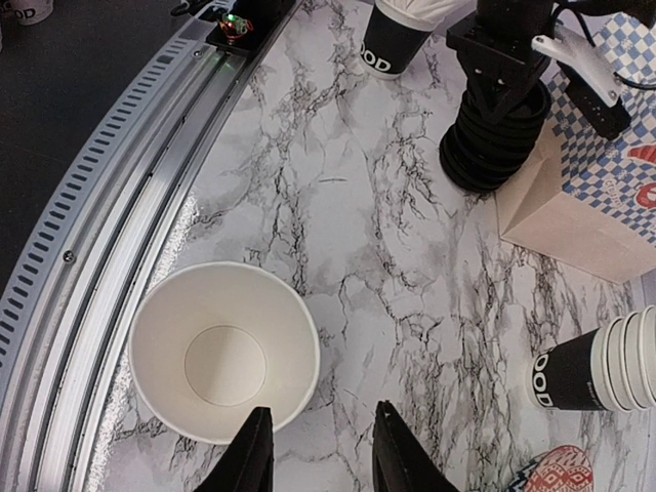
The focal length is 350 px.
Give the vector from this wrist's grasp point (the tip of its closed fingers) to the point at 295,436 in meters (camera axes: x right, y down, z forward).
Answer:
(-0.019, 0.092, 0.145)

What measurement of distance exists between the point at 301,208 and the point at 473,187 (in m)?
0.194

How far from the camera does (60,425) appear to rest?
0.193m

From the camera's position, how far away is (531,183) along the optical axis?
346 millimetres

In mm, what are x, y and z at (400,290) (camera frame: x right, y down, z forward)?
(72, 42, 310)

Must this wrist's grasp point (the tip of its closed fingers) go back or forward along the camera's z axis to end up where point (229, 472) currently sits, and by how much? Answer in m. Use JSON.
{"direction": "back", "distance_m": 0.032}

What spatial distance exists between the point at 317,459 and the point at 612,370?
0.805 ft

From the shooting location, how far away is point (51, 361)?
0.210 metres

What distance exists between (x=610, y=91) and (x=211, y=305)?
301mm

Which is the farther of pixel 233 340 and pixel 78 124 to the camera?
pixel 78 124

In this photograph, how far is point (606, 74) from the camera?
0.559 ft

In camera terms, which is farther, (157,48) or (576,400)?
(157,48)

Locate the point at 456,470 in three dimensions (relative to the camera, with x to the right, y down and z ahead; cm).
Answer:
(12.2, 20.1, 25.3)

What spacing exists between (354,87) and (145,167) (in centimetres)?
26.3

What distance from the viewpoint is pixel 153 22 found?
38.1cm

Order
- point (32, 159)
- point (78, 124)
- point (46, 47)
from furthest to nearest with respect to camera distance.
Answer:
point (46, 47) > point (78, 124) > point (32, 159)

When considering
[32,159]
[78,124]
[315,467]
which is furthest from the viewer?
[78,124]

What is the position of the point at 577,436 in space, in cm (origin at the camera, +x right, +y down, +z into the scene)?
(30.3, 22.6, 29.5)

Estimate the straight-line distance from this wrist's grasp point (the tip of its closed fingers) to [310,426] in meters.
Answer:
0.174

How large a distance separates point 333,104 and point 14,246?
363 mm

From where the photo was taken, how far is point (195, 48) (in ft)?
1.230

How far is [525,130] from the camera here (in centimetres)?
29.0

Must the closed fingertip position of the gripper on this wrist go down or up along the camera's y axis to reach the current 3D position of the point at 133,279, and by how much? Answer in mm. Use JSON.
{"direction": "up", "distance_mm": 23}

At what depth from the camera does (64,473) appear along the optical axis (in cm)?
17.8

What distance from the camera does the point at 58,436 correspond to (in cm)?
18.9

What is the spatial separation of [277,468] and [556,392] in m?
0.257

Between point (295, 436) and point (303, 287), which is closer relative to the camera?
point (295, 436)
